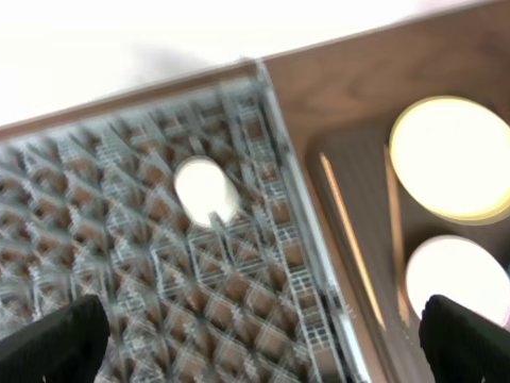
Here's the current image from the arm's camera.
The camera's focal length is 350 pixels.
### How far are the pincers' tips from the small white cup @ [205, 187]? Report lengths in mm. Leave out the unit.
306

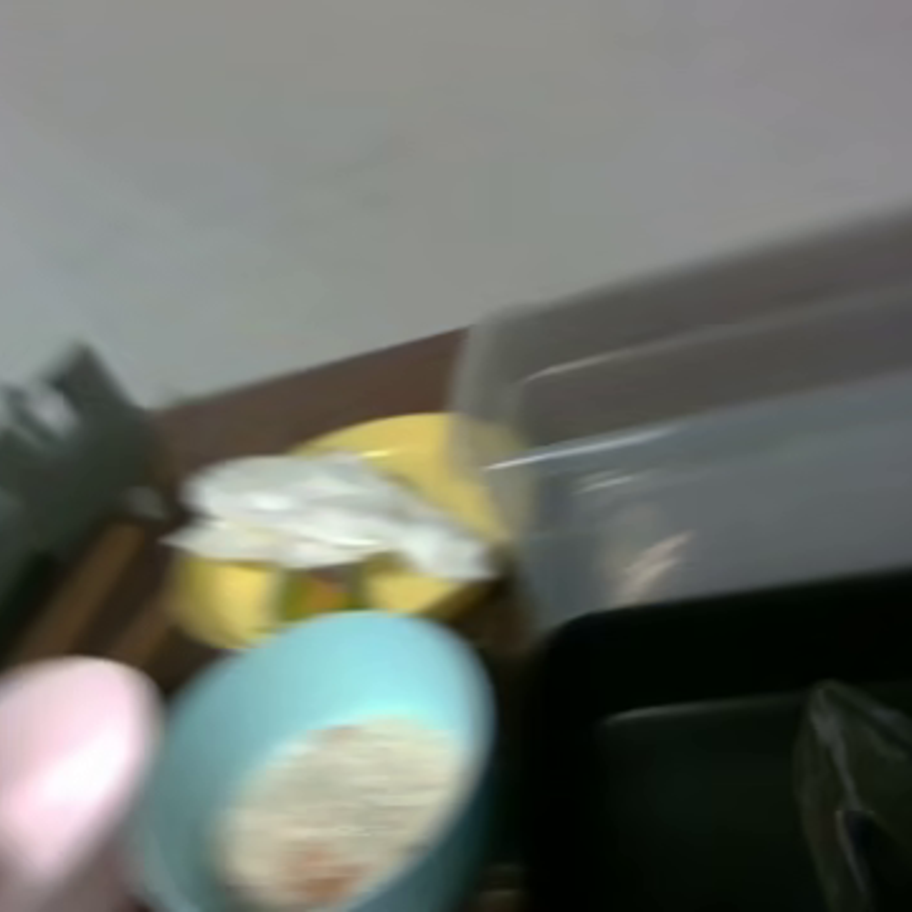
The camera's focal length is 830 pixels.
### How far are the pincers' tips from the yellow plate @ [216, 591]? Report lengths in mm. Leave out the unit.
333

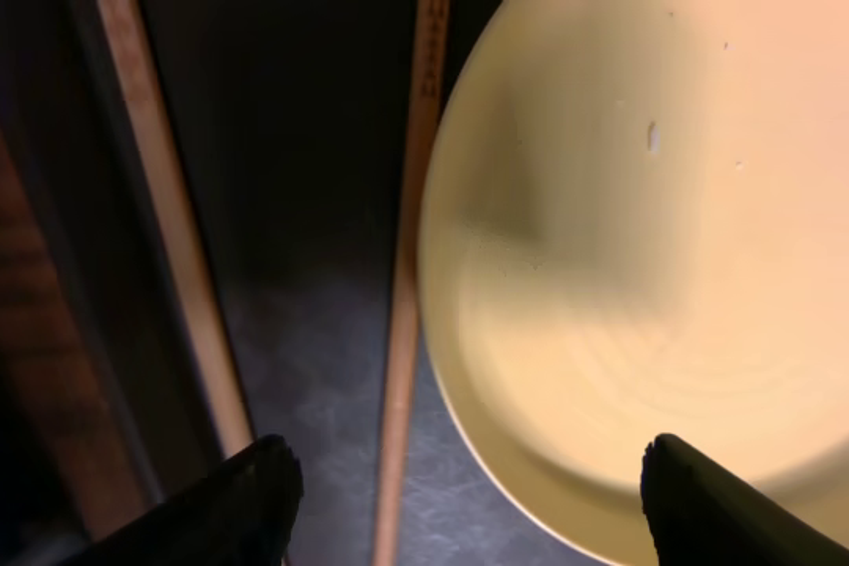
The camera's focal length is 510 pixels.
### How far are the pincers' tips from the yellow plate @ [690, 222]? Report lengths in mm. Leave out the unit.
90

